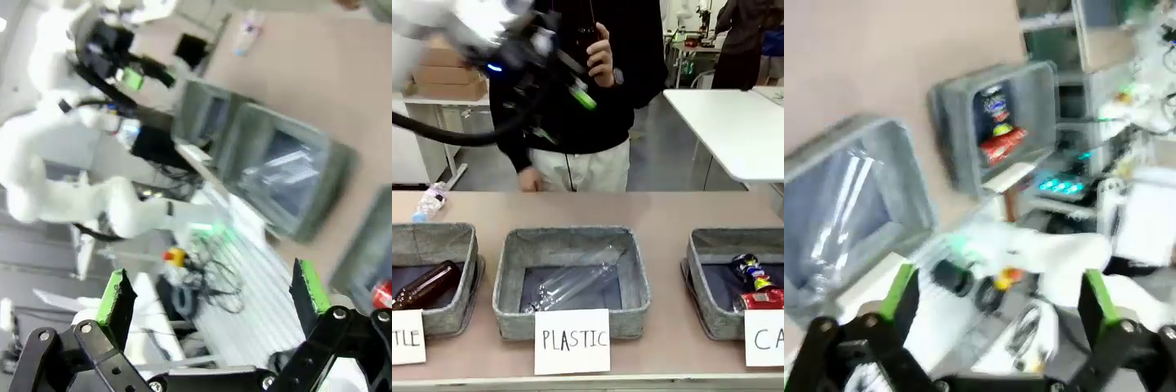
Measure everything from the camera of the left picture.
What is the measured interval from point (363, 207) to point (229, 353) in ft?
2.265

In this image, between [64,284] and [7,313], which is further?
[64,284]

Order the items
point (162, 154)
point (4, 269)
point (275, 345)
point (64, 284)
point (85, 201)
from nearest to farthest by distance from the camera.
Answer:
point (275, 345)
point (85, 201)
point (162, 154)
point (4, 269)
point (64, 284)

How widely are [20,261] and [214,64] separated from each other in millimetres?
3520

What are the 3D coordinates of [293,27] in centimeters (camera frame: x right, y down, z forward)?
(27.6, -48.4, 72.6)

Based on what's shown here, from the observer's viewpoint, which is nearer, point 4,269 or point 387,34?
point 387,34

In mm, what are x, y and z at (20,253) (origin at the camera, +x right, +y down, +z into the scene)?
(-2332, 752, 3437)

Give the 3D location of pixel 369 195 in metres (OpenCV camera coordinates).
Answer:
(0.326, -0.002, 0.498)

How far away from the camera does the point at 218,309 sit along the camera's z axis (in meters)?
1.006

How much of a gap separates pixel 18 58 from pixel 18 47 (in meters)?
0.211

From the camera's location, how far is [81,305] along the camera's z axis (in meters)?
1.035

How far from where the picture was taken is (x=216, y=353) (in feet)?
3.158

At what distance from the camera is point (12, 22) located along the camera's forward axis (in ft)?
12.854

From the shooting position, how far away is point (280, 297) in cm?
79.2

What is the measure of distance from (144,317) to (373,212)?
1.063 m

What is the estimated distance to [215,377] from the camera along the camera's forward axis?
2.96 inches

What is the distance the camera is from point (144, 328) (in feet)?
3.909

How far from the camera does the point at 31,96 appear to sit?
4.986 meters

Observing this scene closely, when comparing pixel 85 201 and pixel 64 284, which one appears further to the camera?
pixel 64 284

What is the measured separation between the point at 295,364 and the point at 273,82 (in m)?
0.813

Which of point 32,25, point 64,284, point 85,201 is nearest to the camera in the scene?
point 85,201

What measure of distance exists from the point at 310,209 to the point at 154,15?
6.467 ft

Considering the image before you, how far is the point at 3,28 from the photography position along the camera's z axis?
3595 millimetres
